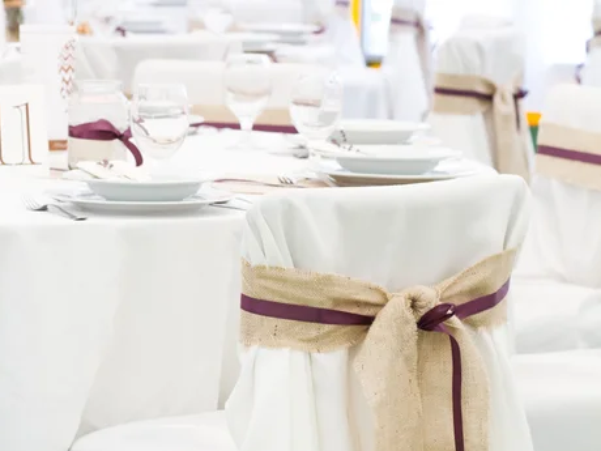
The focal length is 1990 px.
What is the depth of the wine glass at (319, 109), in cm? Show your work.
Endpoints: (316, 71), (313, 158)
Actual size ≈ 16.4 cm
Size in pixels = √((316 − 313)² + (158 − 71)²) = 87 px
Distance = focal length × actual size ÷ size in pixels = 1990 × 16.4 ÷ 87 = 375.1 cm
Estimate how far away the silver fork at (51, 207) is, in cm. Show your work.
Endpoints: (24, 203), (87, 217)
Actual size ≈ 9.1 cm
Size in pixels = √((87 − 24)² + (217 − 203)²) = 65 px
Distance = focal length × actual size ÷ size in pixels = 1990 × 9.1 ÷ 65 = 278.6 cm
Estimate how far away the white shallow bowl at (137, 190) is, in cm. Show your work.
Endpoints: (87, 185), (201, 186)
Actual size ≈ 15.9 cm
Size in pixels = √((201 − 87)² + (186 − 185)²) = 114 px
Distance = focal length × actual size ÷ size in pixels = 1990 × 15.9 ÷ 114 = 277.6 cm
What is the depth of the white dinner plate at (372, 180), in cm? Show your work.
Endpoints: (317, 174), (495, 172)
Actual size ≈ 28.6 cm
Size in pixels = √((495 − 317)² + (174 − 172)²) = 178 px
Distance = focal length × actual size ÷ size in pixels = 1990 × 28.6 ÷ 178 = 319.7 cm
